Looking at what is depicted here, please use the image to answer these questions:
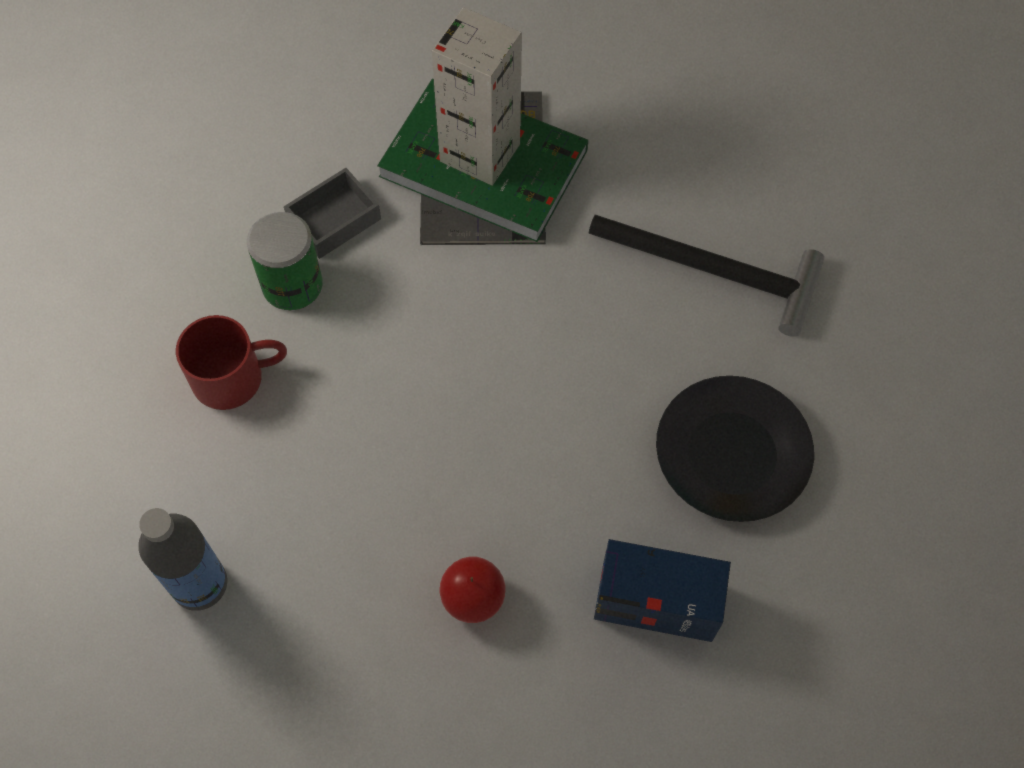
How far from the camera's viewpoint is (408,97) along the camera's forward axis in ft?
5.58

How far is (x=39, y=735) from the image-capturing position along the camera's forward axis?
1348 millimetres

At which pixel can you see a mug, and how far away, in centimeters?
(219, 357), 153.2 centimeters

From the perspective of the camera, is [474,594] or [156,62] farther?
[156,62]

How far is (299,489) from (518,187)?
458 mm

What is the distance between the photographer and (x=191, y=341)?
1.49m

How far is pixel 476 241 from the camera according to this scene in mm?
1602

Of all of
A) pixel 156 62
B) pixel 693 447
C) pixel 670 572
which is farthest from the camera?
pixel 156 62

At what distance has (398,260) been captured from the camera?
159.5 centimetres

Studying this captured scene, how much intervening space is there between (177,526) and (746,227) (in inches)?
30.95

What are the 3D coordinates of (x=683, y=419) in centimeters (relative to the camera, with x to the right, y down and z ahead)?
(19.7, 4.1, 149.4)

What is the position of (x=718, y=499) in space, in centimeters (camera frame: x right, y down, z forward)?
(23.1, 12.9, 145.5)

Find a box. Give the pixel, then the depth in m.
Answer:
(478, 94), 1.452 m

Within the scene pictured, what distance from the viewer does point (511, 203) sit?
1.59 m

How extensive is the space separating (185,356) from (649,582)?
0.59 meters

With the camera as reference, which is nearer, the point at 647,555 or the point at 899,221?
the point at 647,555

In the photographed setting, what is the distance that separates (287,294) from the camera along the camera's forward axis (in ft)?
5.00

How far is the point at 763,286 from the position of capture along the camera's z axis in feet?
5.13

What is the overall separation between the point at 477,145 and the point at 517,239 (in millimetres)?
129
